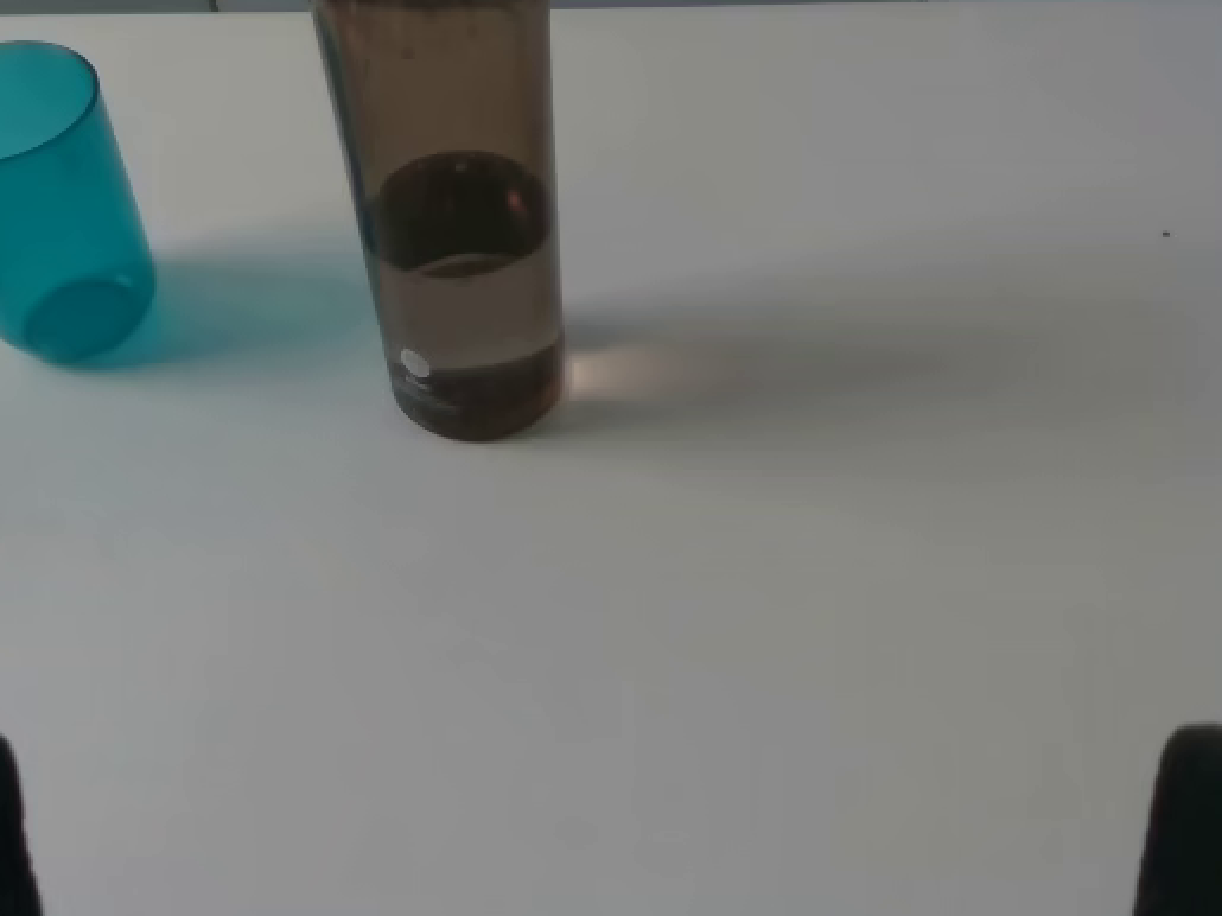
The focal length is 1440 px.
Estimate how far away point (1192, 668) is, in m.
0.41
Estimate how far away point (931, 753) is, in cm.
39.7
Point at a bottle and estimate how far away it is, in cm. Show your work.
Location: (440, 153)
Opposite edges: (341, 139), (552, 130)
Size in the image = √((552 - 341)² + (139 - 130)²) = 211 px
Actual size ≈ 5.7 cm
Distance from the camera = focal length · actual size / size in the image = 1440 · 5.7 / 211 = 38.9 cm
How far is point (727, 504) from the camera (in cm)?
45.4
